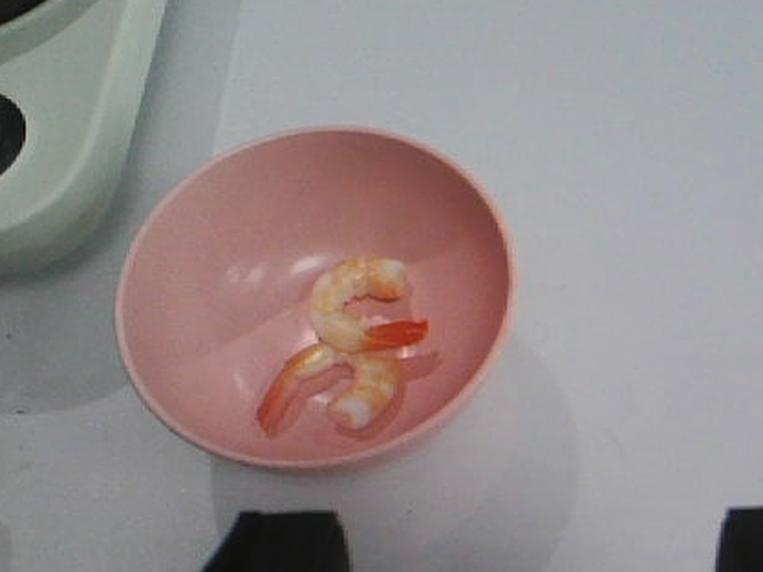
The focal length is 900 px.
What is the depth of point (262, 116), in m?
0.42
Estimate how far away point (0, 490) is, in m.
0.34
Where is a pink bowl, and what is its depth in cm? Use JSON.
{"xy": [227, 258], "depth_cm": 34.3}
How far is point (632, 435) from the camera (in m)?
0.35
